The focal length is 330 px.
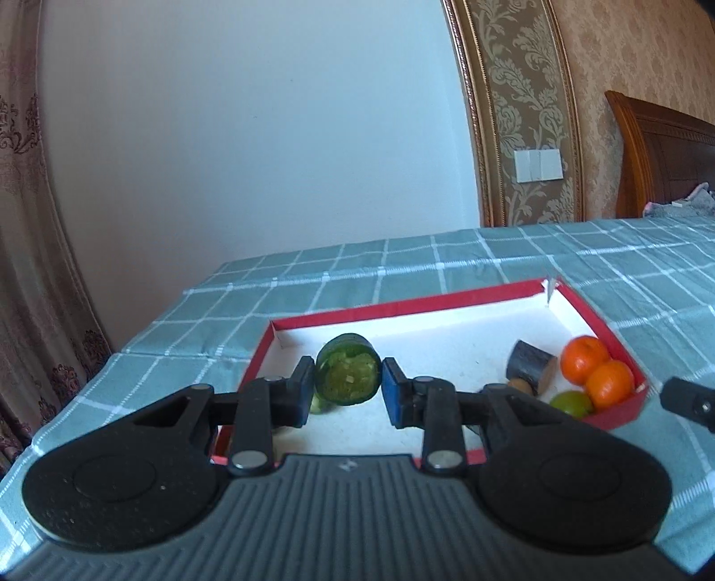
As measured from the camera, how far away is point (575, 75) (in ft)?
2.404

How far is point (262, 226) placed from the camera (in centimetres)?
85.3

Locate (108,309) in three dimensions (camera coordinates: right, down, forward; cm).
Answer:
(-77.1, 8.5, 87.5)

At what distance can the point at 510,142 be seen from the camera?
2.473 ft

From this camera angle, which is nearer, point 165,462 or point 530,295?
point 165,462

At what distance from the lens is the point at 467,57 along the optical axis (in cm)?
65.7

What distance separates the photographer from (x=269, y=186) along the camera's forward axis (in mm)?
819

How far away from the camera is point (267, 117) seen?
0.756 meters

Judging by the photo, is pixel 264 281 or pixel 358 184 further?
pixel 358 184

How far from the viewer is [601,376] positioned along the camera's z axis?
175 millimetres

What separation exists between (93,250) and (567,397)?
113.6 centimetres

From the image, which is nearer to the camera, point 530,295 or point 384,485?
point 384,485

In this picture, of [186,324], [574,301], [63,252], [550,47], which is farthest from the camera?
[63,252]

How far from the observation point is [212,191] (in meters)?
0.808

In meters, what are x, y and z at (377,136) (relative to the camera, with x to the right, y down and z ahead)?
(0.076, -0.374, 0.789)

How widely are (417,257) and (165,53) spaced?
2.821 ft

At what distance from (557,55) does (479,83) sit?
0.338 m

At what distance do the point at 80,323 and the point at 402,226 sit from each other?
3.458 ft

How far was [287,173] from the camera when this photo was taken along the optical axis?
2.657 ft

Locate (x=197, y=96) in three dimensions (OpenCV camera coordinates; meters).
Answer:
(-0.395, -0.492, 0.713)

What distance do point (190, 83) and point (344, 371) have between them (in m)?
0.901

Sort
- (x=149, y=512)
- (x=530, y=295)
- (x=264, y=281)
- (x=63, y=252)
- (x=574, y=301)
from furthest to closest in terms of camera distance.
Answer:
(x=63, y=252)
(x=264, y=281)
(x=530, y=295)
(x=574, y=301)
(x=149, y=512)

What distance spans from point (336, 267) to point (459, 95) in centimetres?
57.4
